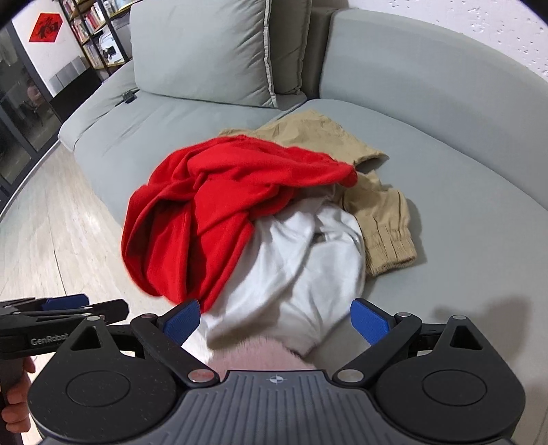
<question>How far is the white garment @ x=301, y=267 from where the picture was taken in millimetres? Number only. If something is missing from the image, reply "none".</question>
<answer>285</answer>
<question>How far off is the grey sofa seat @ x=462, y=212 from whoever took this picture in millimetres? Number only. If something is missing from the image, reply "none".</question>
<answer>363</answer>
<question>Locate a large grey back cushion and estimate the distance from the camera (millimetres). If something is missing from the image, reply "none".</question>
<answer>x=205, y=51, 518mm</answer>
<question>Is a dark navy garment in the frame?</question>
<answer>No</answer>
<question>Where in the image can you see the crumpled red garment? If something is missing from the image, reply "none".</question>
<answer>x=212, y=212</answer>
